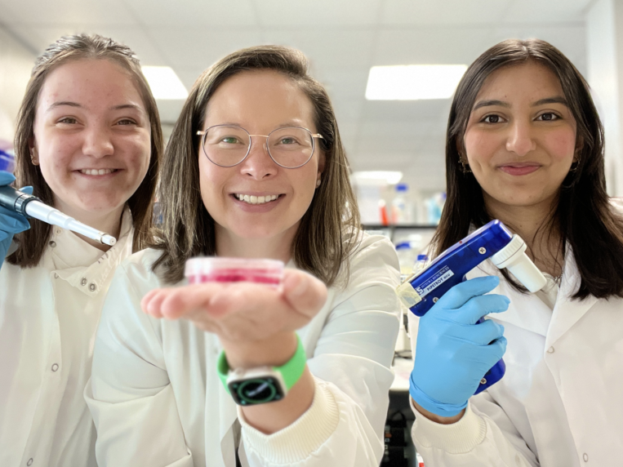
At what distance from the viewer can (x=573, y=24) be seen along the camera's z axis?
3682mm

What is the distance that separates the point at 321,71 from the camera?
4437 millimetres

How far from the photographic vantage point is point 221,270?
0.46 meters

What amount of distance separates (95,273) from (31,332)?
0.19 m

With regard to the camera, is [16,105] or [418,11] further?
[418,11]

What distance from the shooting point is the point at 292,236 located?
1.04 meters

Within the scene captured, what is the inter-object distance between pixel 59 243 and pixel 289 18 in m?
2.91

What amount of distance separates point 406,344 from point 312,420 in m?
1.57

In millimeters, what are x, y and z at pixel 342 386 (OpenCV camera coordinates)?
(54, 263, 833)

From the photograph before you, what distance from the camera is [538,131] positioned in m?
1.08

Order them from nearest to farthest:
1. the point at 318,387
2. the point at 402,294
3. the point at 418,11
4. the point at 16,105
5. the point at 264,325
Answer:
the point at 264,325, the point at 318,387, the point at 402,294, the point at 16,105, the point at 418,11

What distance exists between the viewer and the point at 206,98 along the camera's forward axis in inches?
39.5

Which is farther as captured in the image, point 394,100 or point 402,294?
point 394,100

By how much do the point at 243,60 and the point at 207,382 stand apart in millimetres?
650

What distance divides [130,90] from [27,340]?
647mm

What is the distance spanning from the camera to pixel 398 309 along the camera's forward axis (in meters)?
0.99

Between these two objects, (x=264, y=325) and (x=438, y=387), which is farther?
(x=438, y=387)

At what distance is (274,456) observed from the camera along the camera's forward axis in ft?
2.09

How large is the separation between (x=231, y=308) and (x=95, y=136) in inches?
33.3

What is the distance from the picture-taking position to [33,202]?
0.91 metres

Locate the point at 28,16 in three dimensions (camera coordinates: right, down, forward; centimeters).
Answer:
(-212, -162, 371)

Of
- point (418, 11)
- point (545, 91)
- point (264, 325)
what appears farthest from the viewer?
point (418, 11)

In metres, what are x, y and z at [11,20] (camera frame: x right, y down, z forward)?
(-2.27, -1.62, 3.75)
